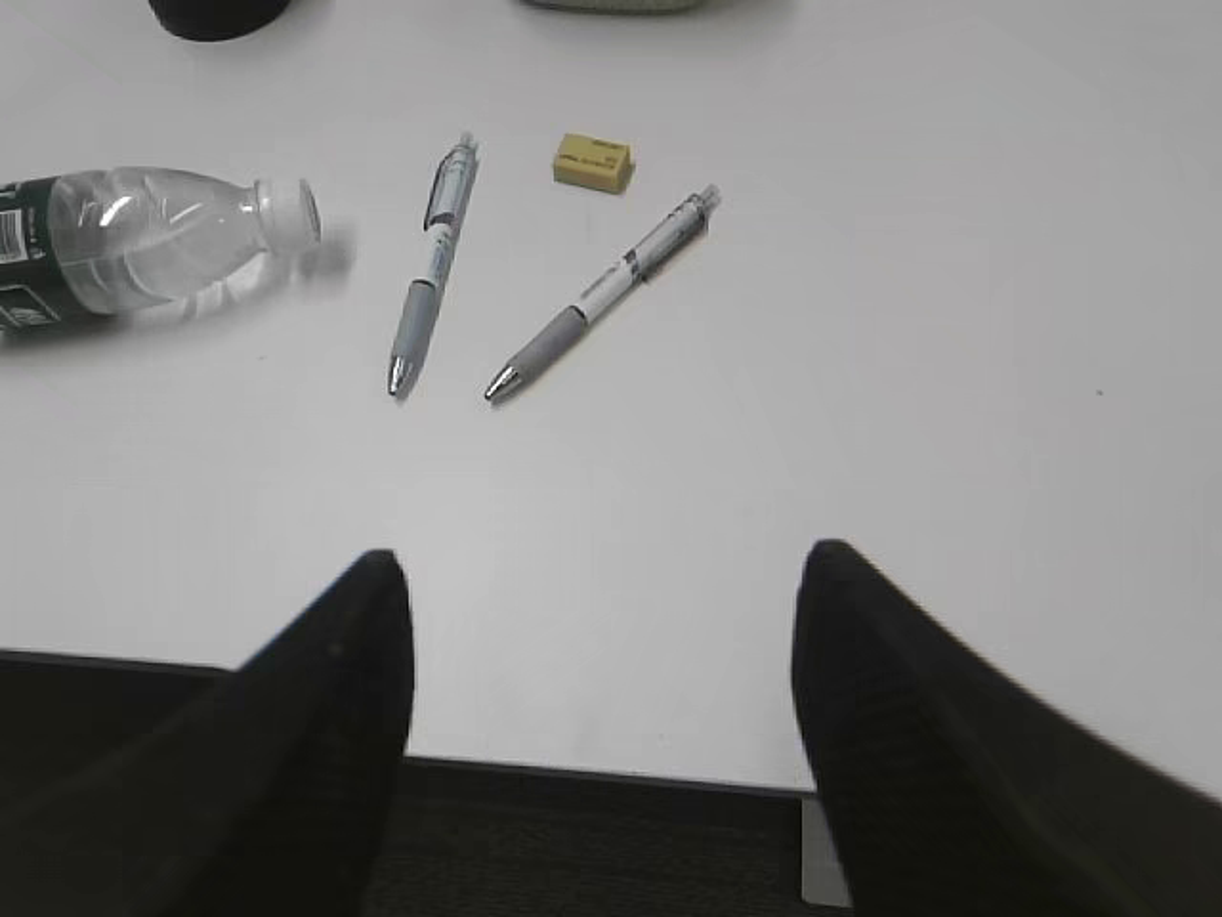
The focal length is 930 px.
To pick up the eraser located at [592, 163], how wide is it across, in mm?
23 mm.
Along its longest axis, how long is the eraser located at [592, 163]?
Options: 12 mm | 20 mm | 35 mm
35 mm
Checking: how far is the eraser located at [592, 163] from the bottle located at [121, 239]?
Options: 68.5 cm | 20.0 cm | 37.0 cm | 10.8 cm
20.0 cm
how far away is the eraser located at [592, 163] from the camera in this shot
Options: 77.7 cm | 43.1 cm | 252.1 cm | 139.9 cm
43.1 cm
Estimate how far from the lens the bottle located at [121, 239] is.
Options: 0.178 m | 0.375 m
0.375 m
